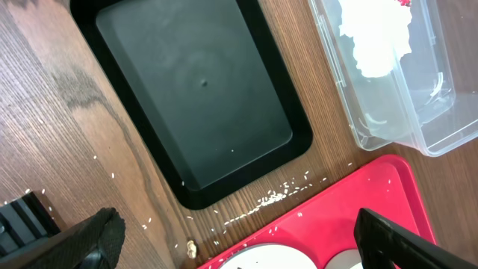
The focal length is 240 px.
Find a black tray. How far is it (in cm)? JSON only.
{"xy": [187, 52], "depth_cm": 30.3}
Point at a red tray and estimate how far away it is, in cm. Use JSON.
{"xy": [379, 189], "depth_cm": 39.0}
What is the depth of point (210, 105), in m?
0.316
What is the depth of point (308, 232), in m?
0.372
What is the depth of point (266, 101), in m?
0.331
